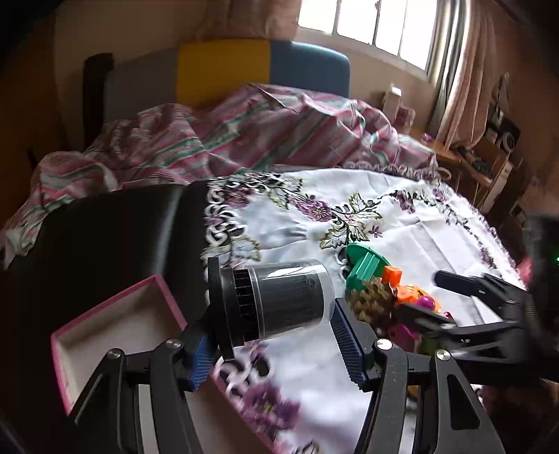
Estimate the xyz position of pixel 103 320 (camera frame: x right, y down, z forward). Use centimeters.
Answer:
(-21.1, 9.3, 18.4)

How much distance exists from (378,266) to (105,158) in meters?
0.816

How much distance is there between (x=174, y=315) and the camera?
189 mm

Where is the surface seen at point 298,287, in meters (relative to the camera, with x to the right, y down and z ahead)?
(0.011, 0.022, 0.106)

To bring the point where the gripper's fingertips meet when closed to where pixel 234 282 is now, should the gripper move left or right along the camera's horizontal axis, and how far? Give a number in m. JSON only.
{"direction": "left", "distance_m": 0.020}

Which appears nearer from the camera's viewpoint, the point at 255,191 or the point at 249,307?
the point at 249,307

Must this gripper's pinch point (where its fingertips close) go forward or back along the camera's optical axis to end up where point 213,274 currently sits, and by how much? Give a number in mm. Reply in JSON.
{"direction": "back", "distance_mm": 32}

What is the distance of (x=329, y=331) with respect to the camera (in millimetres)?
227

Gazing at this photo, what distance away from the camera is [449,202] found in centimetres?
48.4

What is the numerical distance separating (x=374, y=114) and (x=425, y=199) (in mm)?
336

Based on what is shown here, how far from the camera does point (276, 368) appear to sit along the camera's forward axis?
0.193 metres

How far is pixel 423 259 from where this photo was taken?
1.061 feet

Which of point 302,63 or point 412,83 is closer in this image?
point 302,63

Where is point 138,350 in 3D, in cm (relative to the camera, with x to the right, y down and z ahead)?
(-15.5, 11.8, 18.0)

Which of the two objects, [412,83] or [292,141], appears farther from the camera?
[412,83]

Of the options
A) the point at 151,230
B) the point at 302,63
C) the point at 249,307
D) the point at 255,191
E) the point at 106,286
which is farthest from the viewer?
the point at 302,63

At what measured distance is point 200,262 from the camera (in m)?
0.273

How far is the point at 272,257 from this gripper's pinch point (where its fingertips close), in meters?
0.162

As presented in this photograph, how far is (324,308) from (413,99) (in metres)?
1.691

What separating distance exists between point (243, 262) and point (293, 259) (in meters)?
0.069

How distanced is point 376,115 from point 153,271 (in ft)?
2.421

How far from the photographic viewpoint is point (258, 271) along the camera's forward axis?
108mm

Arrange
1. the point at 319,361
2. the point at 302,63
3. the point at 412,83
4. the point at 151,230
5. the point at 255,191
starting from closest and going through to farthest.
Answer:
the point at 319,361 < the point at 151,230 < the point at 255,191 < the point at 302,63 < the point at 412,83

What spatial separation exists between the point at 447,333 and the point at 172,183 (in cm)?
49.4

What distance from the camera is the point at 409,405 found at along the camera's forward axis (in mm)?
153

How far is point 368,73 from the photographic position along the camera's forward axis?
901 millimetres

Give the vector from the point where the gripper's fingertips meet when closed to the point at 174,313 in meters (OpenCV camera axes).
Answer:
(-0.103, 0.035, 0.061)
